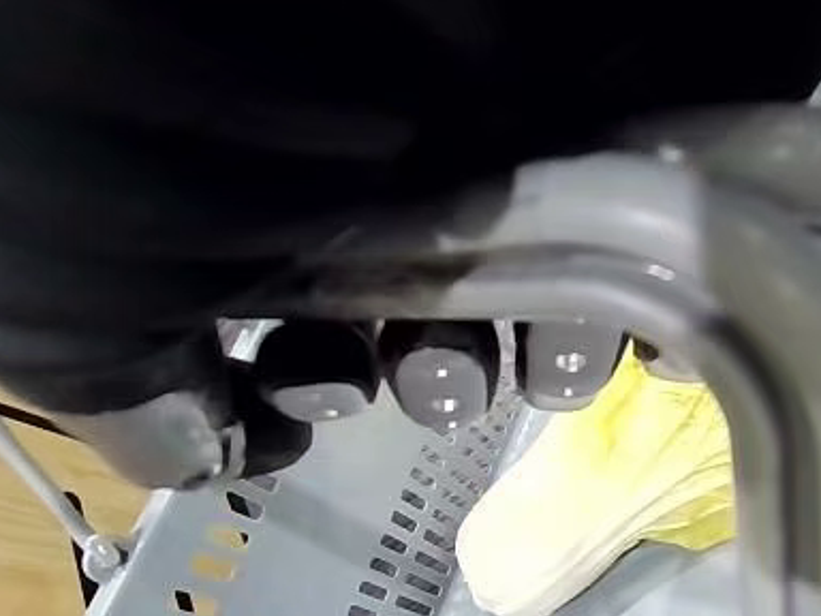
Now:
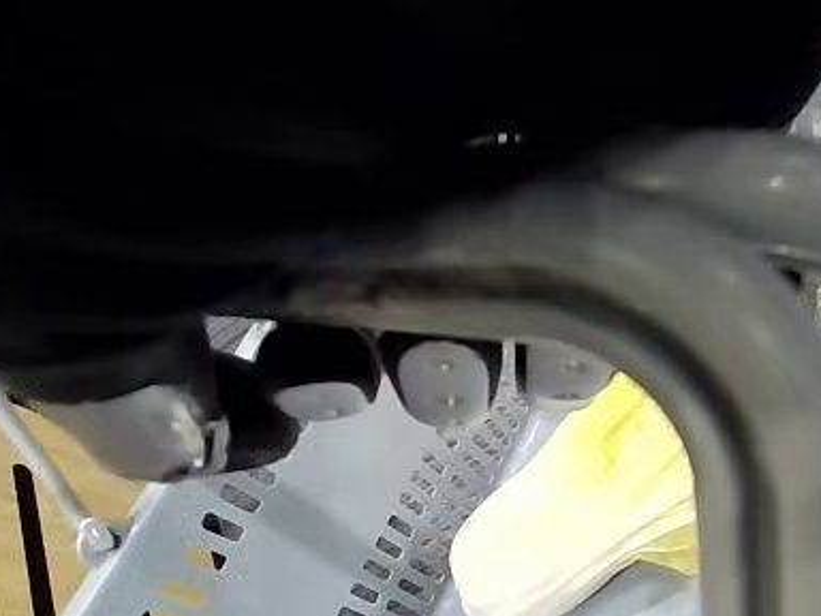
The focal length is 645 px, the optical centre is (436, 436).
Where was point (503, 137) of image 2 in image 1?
moved
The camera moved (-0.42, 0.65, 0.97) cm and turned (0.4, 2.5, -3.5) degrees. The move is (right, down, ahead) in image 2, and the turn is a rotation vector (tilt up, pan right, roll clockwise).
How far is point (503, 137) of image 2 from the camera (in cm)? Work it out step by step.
Match in image 1: it moved, so can't triangulate
Estimated depth ≈ 6.0 cm
